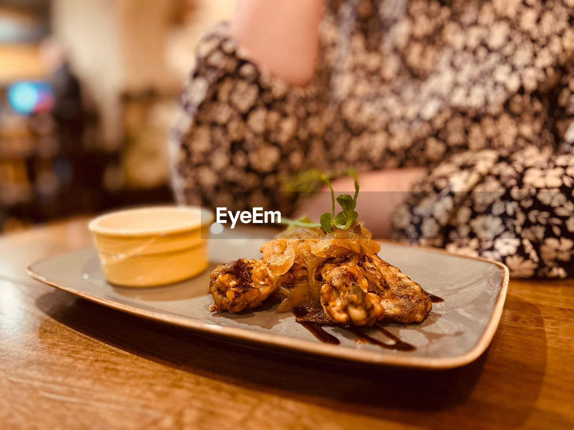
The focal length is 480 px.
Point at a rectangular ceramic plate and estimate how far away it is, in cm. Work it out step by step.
Pixel: (272, 328)
Edge pixels: (28, 270), (500, 315)
Apparent span = √((500 − 28)² + (315 − 270)²) = 474 px
True span ≈ 25.8 cm
Distance = focal length × true span / apparent span = 480 × 25.8 / 474 = 26.1 cm
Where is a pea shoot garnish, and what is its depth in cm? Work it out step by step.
Pixel: (330, 216)
Edge pixels: (309, 227), (356, 172)
Apparent span = √((356 − 309)² + (227 − 172)²) = 72 px
True span ≈ 4.0 cm
Distance = focal length × true span / apparent span = 480 × 4.0 / 72 = 26.7 cm
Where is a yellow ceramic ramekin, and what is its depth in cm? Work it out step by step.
Pixel: (153, 245)
Edge pixels: (97, 249), (205, 239)
Apparent span = √((205 − 97)² + (249 − 239)²) = 108 px
True span ≈ 7.2 cm
Distance = focal length × true span / apparent span = 480 × 7.2 / 108 = 32.0 cm
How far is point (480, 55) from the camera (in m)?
0.451
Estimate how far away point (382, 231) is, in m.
0.441
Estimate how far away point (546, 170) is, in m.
0.337
